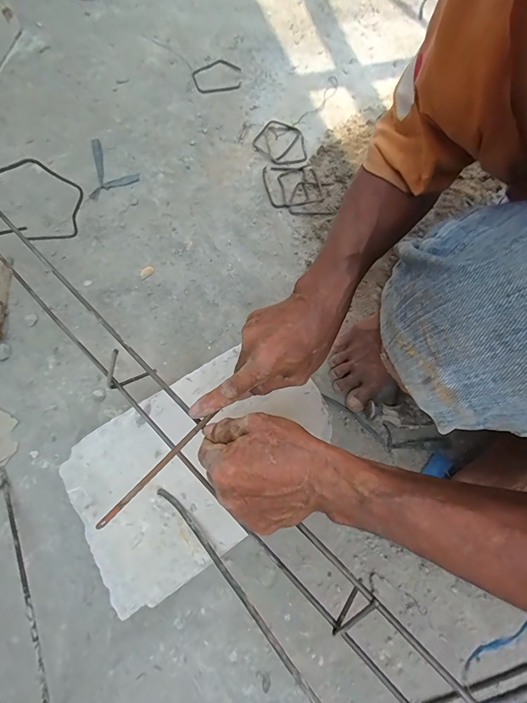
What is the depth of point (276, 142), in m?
0.752
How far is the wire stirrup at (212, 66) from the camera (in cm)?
83.6
